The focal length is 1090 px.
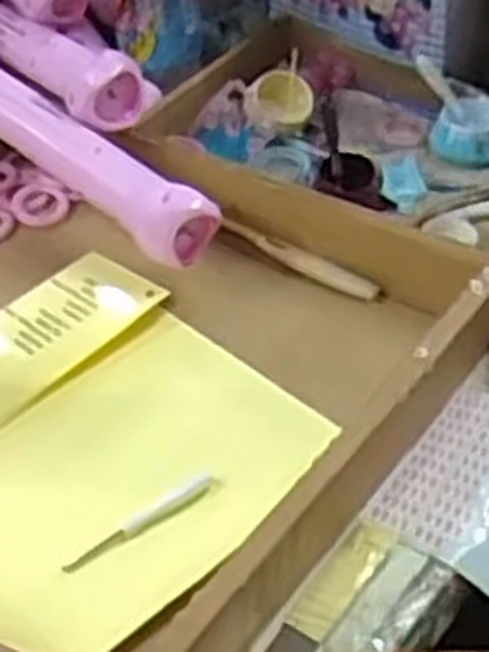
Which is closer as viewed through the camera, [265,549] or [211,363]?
[265,549]

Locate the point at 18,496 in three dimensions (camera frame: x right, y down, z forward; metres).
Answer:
(-0.111, 0.084, 0.529)

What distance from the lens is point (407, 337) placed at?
0.636m

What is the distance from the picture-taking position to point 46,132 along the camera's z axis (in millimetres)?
660

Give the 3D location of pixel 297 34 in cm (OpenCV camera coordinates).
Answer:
(3.9, -22.0, 82.2)

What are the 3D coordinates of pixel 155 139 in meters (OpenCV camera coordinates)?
(-0.058, -0.122, 0.703)

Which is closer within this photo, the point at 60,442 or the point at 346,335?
the point at 60,442

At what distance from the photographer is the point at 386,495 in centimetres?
55.2

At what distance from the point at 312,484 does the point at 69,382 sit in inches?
6.41

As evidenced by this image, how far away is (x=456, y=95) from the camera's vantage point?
29.84 inches

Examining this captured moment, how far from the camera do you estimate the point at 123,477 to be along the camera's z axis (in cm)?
54.9

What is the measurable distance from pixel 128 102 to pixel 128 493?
0.259m

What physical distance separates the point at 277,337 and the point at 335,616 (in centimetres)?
19.1

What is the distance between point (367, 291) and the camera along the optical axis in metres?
0.649

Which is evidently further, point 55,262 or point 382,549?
point 55,262

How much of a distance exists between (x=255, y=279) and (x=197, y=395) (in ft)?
0.334

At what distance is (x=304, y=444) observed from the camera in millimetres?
569

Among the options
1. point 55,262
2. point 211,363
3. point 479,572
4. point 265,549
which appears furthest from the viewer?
point 55,262

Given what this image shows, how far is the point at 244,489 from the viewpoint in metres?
0.546

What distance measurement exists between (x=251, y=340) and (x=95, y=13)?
12.50 inches

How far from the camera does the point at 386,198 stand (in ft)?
2.295

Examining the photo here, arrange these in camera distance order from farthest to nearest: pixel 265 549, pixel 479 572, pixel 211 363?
pixel 211 363, pixel 479 572, pixel 265 549

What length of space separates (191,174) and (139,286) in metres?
0.100
